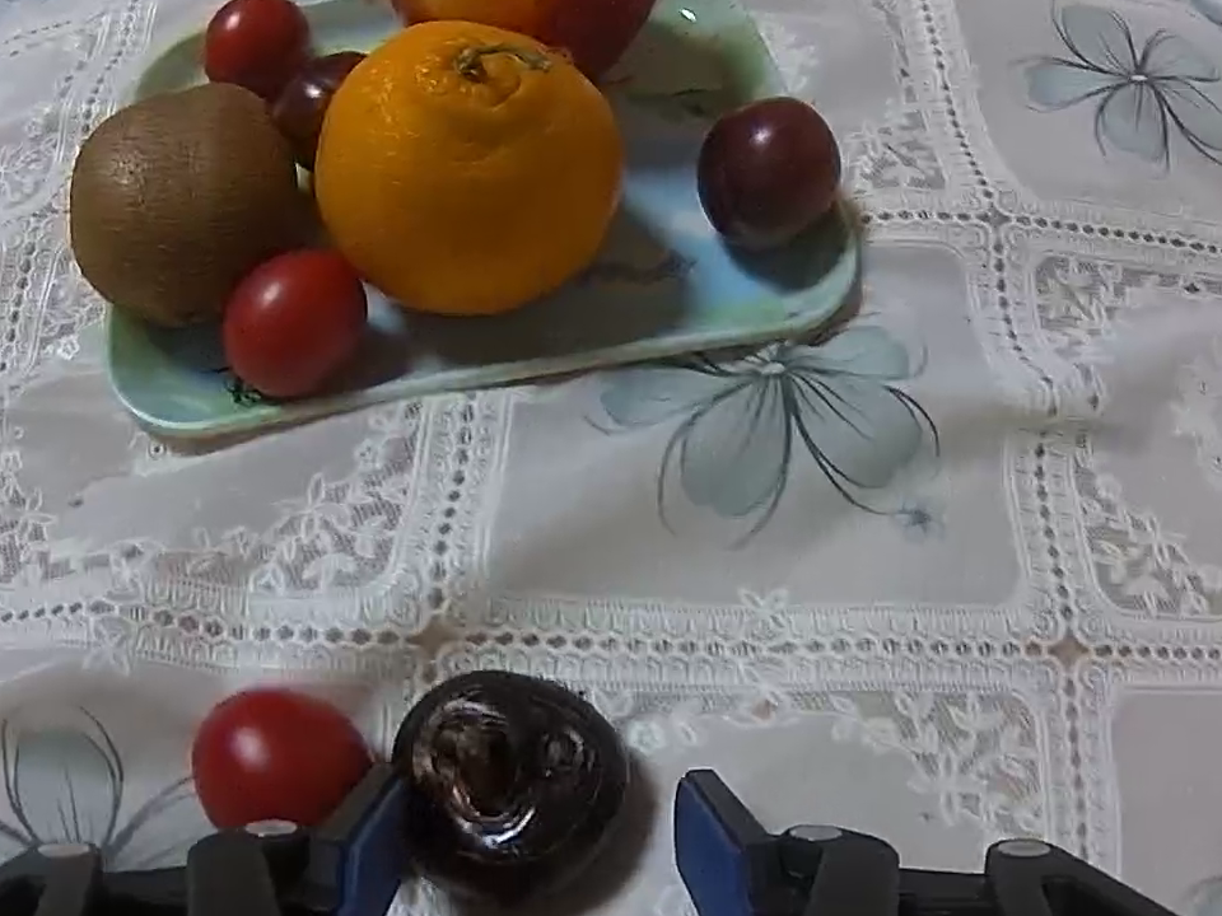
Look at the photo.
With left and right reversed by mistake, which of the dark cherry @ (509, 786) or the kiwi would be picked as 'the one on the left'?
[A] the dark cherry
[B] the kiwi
[A] the dark cherry
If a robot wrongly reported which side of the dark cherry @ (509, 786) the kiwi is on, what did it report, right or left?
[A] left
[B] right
[B] right
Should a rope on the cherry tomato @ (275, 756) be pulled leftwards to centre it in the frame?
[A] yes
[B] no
[B] no
